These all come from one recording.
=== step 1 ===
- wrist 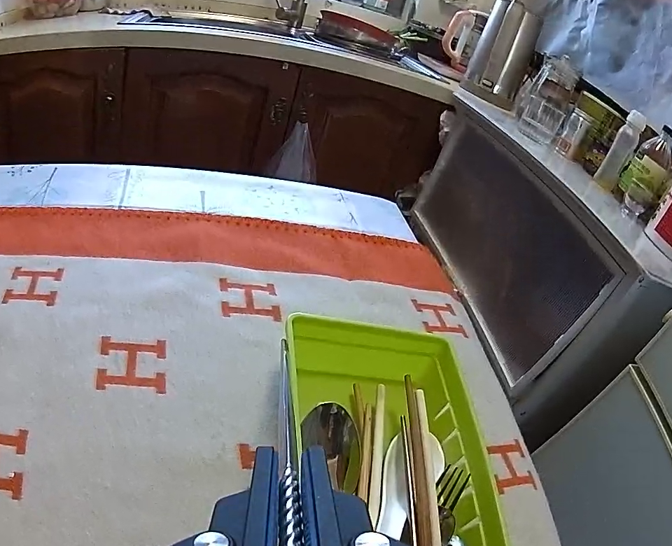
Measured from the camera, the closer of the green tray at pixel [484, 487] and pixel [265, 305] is the green tray at pixel [484, 487].
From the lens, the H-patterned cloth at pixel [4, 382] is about 8.2 in away.
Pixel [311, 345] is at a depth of 11.1 in.
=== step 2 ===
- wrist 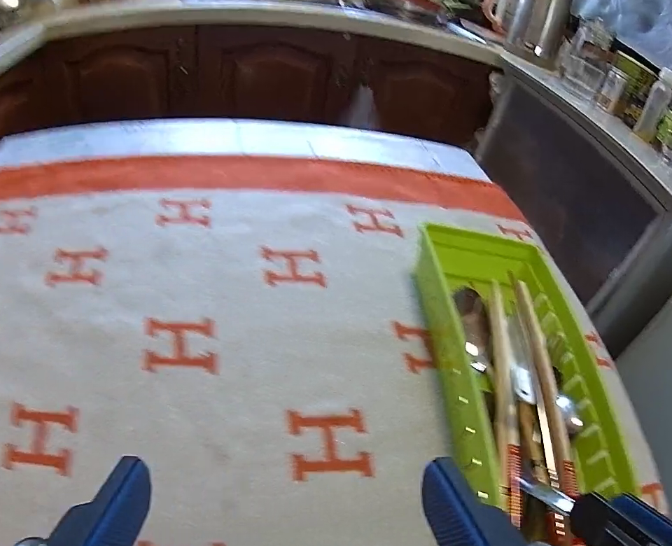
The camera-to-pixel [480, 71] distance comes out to 39.2 in.
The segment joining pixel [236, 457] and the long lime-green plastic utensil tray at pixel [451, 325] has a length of 6.2 in.
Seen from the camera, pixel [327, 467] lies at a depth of 8.9 in.
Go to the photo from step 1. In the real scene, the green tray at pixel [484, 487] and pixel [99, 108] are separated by 37.5 in, point to point.
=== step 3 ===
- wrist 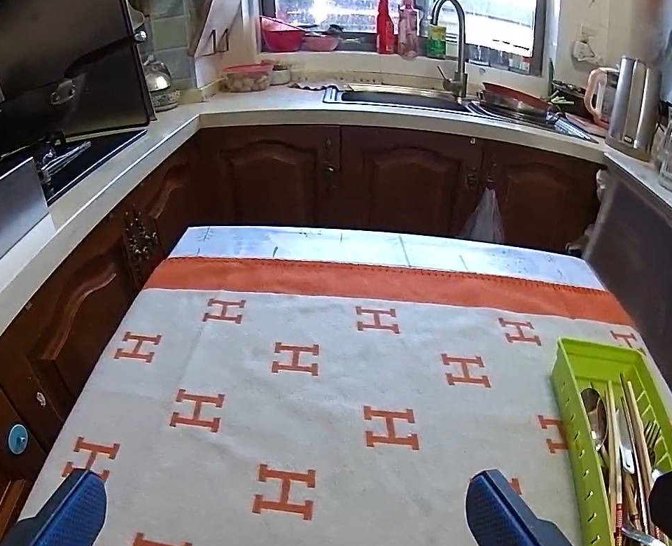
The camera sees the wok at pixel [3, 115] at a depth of 21.5 in.
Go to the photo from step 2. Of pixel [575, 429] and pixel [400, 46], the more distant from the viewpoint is pixel [400, 46].
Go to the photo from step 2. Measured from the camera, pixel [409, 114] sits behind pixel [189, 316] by 30.7 in.
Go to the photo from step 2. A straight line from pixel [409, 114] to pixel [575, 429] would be 37.7 in long.
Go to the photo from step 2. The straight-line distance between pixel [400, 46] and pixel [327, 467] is 38.7 in.
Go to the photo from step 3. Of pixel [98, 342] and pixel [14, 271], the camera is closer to pixel [14, 271].
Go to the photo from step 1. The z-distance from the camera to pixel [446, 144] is 39.1 in.
